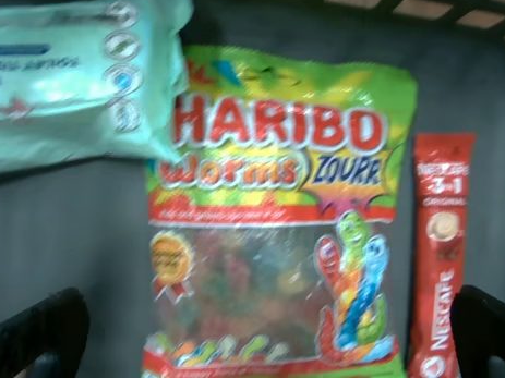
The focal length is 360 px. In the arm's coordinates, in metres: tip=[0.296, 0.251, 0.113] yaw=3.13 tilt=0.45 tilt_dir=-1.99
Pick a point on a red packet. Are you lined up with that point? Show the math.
Red packet: pixel (441, 149)
Where the gripper would land: (241, 249)
Error right in the image ≈ 0.116 m
Error up in the image ≈ 0.049 m
Image right, in the arm's axes = (cos(yaw), sin(yaw)) = (cos(3.13), sin(3.13)) = (-1.000, 0.012)
Image up, in the arm's axes = (-sin(yaw), cos(yaw)) = (-0.012, -1.000)
Move = error right × image right + error up × image up = 0.116 × (-1.000, 0.012) + 0.049 × (-0.012, -1.000) = (-0.117, -0.048) m
Goal = tip + move = (0.296, 0.251) + (-0.117, -0.048) = (0.179, 0.203) m
Distance to move = √((-0.117)² + (-0.048)²) = 0.126 m
Lined up (within 0.02 m)? 0.126 ≥ 0.02, so no
